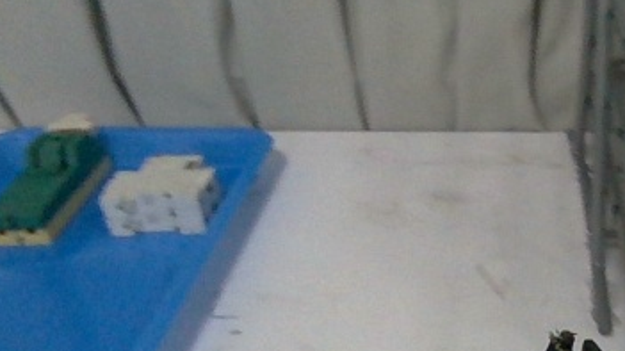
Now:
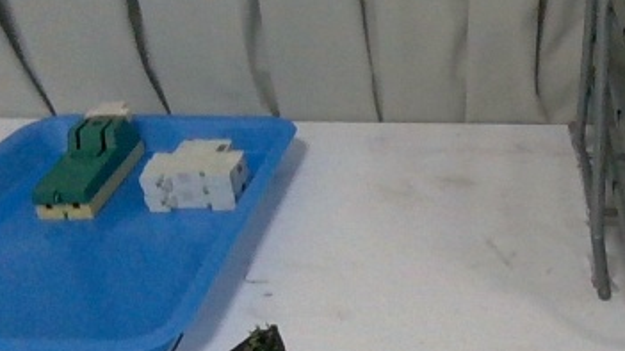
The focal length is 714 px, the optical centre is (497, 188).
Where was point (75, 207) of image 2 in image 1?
[31, 232]
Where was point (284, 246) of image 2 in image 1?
[255, 275]
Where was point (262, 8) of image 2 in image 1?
[235, 12]
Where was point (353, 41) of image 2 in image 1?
[334, 47]
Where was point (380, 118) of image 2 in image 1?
[365, 127]
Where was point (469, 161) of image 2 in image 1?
[460, 175]
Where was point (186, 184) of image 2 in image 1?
[150, 206]
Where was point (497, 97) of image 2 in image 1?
[490, 105]
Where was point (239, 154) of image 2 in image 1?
[209, 171]
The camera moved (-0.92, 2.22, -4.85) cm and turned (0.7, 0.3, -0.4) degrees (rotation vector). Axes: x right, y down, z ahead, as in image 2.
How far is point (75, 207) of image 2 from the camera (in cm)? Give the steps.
Same point in image 1: (31, 232)
Lens distortion: too large to triangulate
Estimated depth ≈ 57.1 cm
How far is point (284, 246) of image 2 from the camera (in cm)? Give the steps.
Same point in image 1: (255, 275)
Lens distortion: small
With the camera's turn undone = (255, 275) rotated by (-0.7, -0.3, 0.4) degrees = (250, 282)
Disparity in y = 282 − 246 = 36 px
Pixels from centre = 282 − 188 = 94 px
Depth = (focal length × move down − pixels from centre × move ahead) ÷ disparity = (714 × 2.22 − 94 × (-4.85)) ÷ 36 = (1585.08 − (-455.9)) ÷ 36 = 2040.98 ÷ 36 = 56.7 cm
